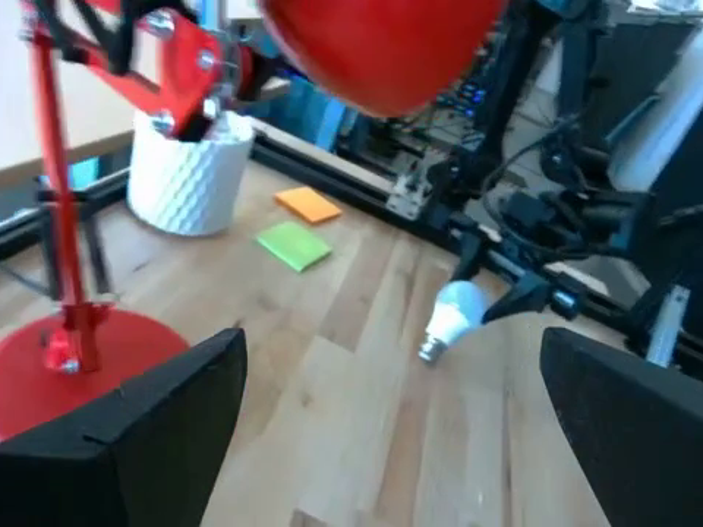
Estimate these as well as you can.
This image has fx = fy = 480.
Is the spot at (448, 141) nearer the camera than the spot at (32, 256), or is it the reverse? the spot at (32, 256)
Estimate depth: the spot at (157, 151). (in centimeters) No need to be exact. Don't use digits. forty-seven centimetres
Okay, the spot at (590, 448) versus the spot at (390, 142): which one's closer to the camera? the spot at (590, 448)
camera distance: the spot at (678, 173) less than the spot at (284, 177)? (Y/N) N
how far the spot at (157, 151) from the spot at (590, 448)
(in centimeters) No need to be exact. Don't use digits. forty-eight centimetres
